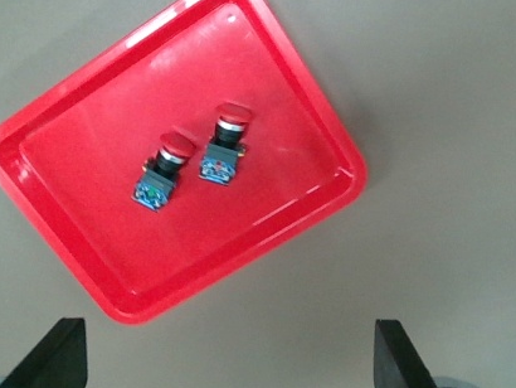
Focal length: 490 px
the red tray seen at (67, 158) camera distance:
52.5 cm
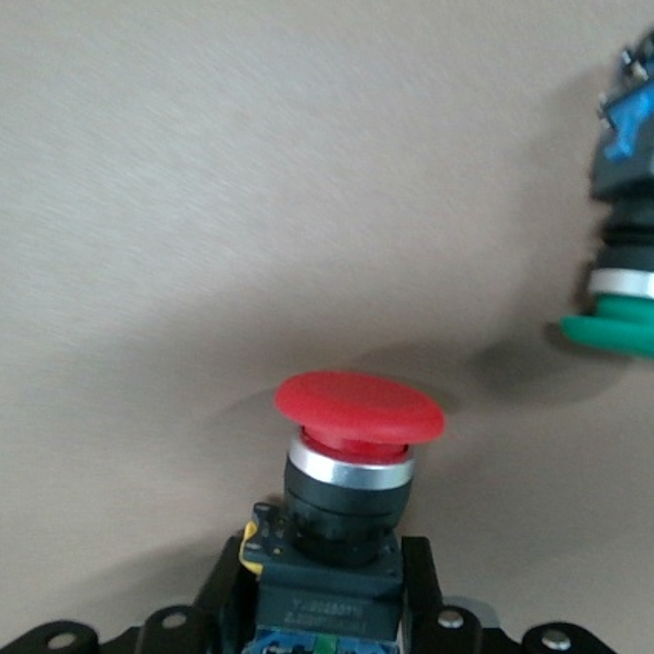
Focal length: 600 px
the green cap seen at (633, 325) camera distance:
13.6 cm
